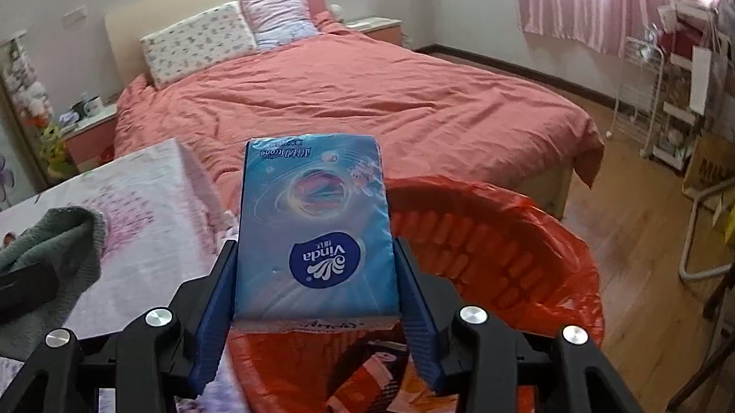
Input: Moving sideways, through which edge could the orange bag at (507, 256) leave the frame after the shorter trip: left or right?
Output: right
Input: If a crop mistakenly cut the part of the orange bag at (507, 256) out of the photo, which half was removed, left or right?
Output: right
